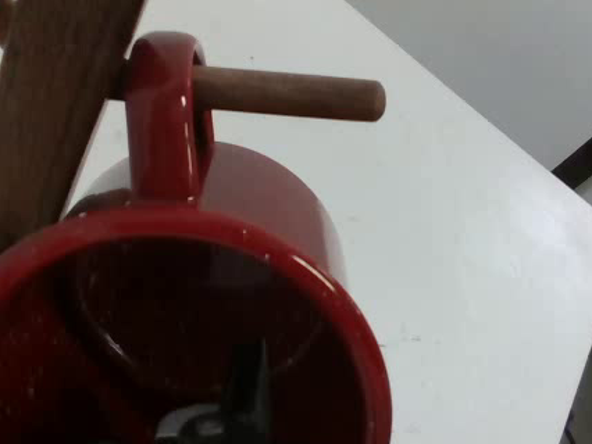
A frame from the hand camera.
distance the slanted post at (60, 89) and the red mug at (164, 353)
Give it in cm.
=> My estimate is 9.5cm.
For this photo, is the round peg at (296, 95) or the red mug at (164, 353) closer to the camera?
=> The round peg sits closer.
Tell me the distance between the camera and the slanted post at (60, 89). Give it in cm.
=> Looks like 18.9cm.
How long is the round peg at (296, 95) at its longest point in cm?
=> Around 4.3cm long.
